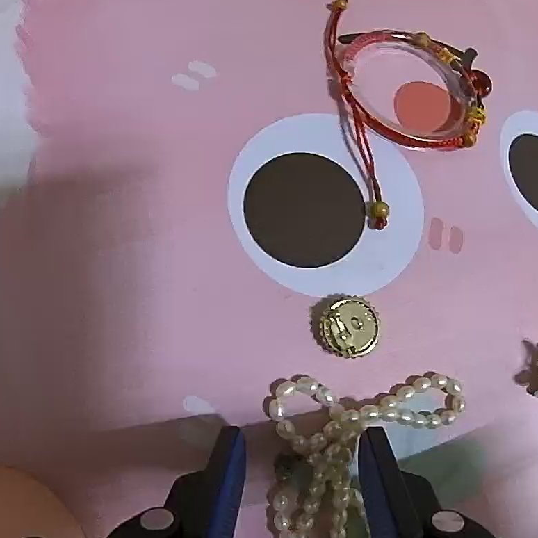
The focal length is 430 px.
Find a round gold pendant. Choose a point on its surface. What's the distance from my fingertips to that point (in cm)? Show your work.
Where the fingertips would meet: at (294, 445), depth ≈ 13.1 cm
Round gold pendant: at (346, 324), depth ≈ 13.4 cm
Forward = object depth - fingertip depth = 13.4 - 13.1 = 0.3 cm
Right of the fingertips ≈ 1.6 cm
Down from the fingertips ≈ -3.8 cm
Distance = √(forward² + right² + down²) = √(0.3² + 1.6² + (-3.8)²) = 4.1 cm
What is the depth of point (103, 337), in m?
0.13
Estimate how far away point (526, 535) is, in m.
0.14
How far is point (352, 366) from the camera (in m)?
0.14
